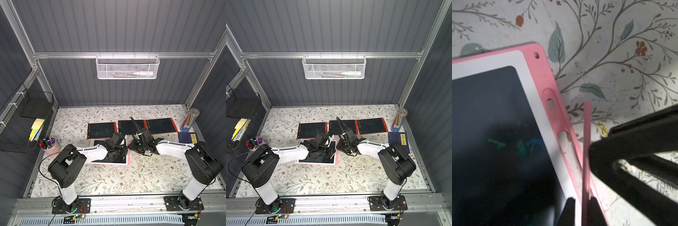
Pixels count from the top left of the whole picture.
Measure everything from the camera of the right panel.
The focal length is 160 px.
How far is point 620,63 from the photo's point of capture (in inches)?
5.89

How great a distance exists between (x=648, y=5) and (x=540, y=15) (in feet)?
0.394

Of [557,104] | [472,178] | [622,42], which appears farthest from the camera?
[622,42]

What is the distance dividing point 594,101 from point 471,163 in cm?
9.4

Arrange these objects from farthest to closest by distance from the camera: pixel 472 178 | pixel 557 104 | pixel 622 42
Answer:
pixel 622 42
pixel 557 104
pixel 472 178

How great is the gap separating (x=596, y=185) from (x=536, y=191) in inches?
1.91

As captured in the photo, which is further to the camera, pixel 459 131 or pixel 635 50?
pixel 635 50

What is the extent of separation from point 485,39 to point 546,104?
2.25 inches

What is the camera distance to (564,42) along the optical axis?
13.3cm

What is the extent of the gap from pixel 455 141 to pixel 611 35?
5.63 inches

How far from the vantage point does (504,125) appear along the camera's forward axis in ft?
0.362

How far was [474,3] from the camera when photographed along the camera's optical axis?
0.115 meters

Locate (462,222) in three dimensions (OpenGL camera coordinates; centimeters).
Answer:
(-5.7, -5.7, -9.8)

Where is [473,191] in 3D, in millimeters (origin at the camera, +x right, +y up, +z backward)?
(-52, -43, -101)

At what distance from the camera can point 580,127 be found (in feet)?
0.432

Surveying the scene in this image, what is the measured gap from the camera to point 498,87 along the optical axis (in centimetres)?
11.2

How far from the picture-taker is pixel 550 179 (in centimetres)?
11.6

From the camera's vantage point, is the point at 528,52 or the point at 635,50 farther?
the point at 635,50

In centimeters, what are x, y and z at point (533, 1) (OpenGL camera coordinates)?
(-2.4, 8.0, -12.8)

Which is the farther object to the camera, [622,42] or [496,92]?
[622,42]

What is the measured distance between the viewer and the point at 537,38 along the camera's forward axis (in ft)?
0.416

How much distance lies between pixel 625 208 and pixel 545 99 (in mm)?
109

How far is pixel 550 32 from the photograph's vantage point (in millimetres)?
130
